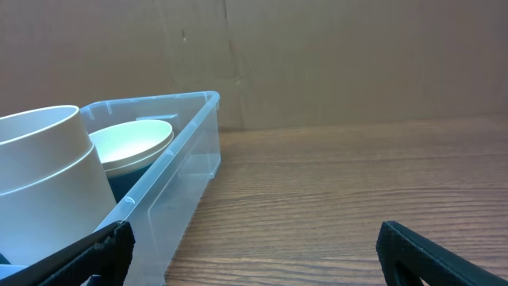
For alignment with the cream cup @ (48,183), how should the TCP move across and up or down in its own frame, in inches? You'd move 5.4 in to the left and 1.0 in down.
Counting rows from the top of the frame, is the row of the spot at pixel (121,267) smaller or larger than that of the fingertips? The row number is larger for the spot at pixel (121,267).
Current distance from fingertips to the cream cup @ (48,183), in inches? 6.2 in in a straight line.
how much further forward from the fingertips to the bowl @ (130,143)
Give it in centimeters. I'd say 34.8 cm.
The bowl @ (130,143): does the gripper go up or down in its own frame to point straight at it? To aim directly at the bowl @ (130,143), the end effector must shift, in its own frame, down.
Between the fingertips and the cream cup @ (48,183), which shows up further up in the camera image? In the camera image, the cream cup @ (48,183) appears further up.
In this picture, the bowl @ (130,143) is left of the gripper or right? Pretty sure it's left.
